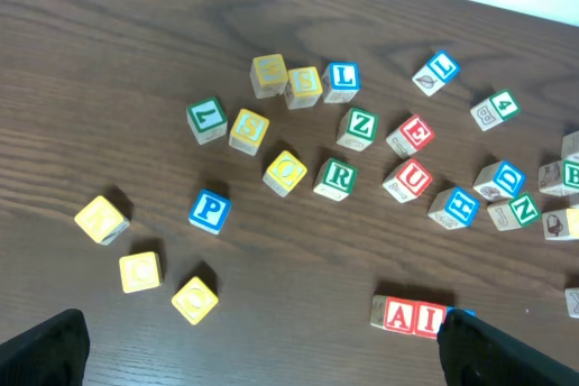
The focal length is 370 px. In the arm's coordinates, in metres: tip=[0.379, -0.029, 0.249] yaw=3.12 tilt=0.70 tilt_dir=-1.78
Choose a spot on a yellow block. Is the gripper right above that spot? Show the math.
Yellow block: pixel (194, 301)
Going straight down, the gripper lands at: (216, 299)
Error right in the image ~ -0.018 m
Error up in the image ~ -0.002 m
Image right, in the arm's axes = (cos(yaw), sin(yaw)) = (cos(3.12), sin(3.12)) = (-1.000, 0.022)
Image up, in the arm's axes = (-sin(yaw), cos(yaw)) = (-0.022, -1.000)
Move = error right * image right + error up * image up = -0.018 * (-1.000, 0.022) + (-0.002) * (-0.022, -1.000) = (0.018, 0.002) m
Goal = tip + move = (0.379, -0.029) + (0.018, 0.002) = (0.397, -0.027) m
Distance to move = sqrt(0.018**2 + 0.002**2) = 0.018 m
Lined up (within 0.02 m)? 0.018 < 0.02, so yes
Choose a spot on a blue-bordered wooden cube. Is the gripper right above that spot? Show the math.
Blue-bordered wooden cube: pixel (211, 208)
Going straight down, the gripper lands at: (216, 299)
Error right in the image ~ -0.007 m
Error up in the image ~ 0.079 m
Image right, in the arm's axes = (cos(yaw), sin(yaw)) = (cos(3.12), sin(3.12)) = (-1.000, 0.022)
Image up, in the arm's axes = (-sin(yaw), cos(yaw)) = (-0.022, -1.000)
Move = error right * image right + error up * image up = -0.007 * (-1.000, 0.022) + 0.079 * (-0.022, -1.000) = (0.005, -0.079) m
Goal = tip + move = (0.379, -0.029) + (0.005, -0.079) = (0.384, -0.108) m
Distance to move = sqrt(0.005**2 + (-0.079)**2) = 0.079 m
Lined up (within 0.02 m)? 0.079 >= 0.02, so no
